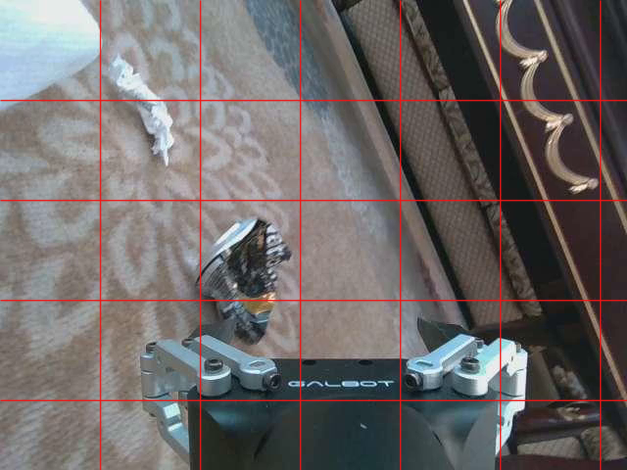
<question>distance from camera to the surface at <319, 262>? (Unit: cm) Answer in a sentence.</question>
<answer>I'd estimate 50 centimeters.</answer>
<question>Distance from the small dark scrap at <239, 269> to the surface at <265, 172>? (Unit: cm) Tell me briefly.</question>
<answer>About 21 centimeters, straight-line.</answer>
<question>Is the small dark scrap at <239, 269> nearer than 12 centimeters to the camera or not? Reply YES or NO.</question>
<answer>NO.</answer>
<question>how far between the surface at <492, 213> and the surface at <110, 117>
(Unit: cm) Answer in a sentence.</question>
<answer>That's roughly 169 centimeters.</answer>
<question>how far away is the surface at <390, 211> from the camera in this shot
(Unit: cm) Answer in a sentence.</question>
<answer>I'd estimate 110 centimeters.</answer>
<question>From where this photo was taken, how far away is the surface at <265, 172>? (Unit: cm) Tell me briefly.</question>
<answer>45 centimeters or so.</answer>
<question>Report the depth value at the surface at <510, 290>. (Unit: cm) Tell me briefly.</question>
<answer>Approximately 171 centimeters.</answer>
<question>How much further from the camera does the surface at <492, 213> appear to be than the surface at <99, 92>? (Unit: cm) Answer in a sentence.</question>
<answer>The surface at <492, 213> is farther by 141 centimeters.</answer>
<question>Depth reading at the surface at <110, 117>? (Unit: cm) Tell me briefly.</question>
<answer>Roughly 26 centimeters.</answer>
